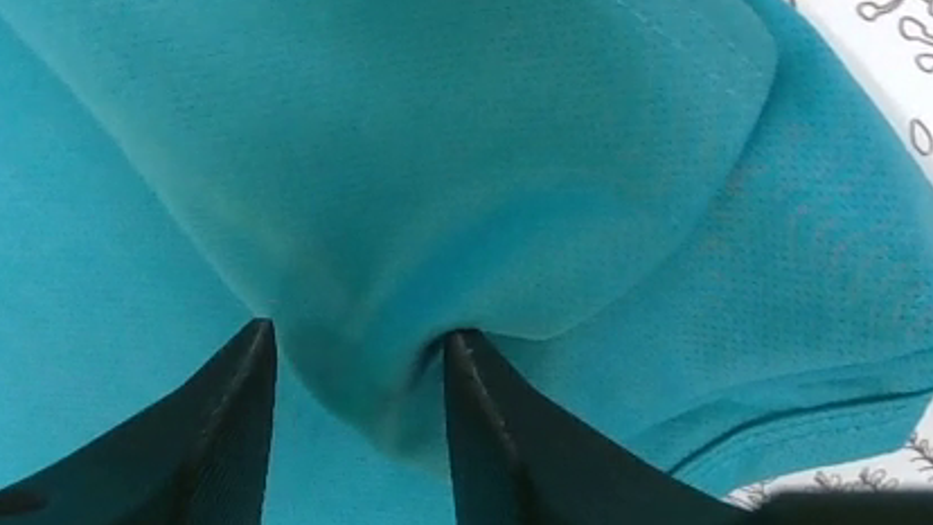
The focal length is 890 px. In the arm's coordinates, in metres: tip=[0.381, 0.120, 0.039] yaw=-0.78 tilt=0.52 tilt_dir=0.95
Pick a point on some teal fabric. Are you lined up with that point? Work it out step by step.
Teal fabric: pixel (107, 16)
Going straight down, the gripper lands at: (362, 316)
Gap right in the picture: about -0.041 m
Gap up in the picture: about 0.051 m
Picture right, in the arm's axes = (cos(yaw), sin(yaw)) = (cos(-0.78), sin(-0.78)) = (0.711, -0.703)
Picture up, in the arm's axes = (-sin(yaw), cos(yaw)) = (0.703, 0.711)
Move = gap right * picture right + gap up * picture up = -0.041 * (0.711, -0.703) + 0.051 * (0.703, 0.711) = (0.007, 0.065) m
Target = tip + move = (0.381, 0.120) + (0.007, 0.065) = (0.388, 0.185) m
Distance to move = sqrt(0.007^2 + 0.065^2) = 0.065 m
Lined up (within 0.02 m)? 0.065 >= 0.02, so no
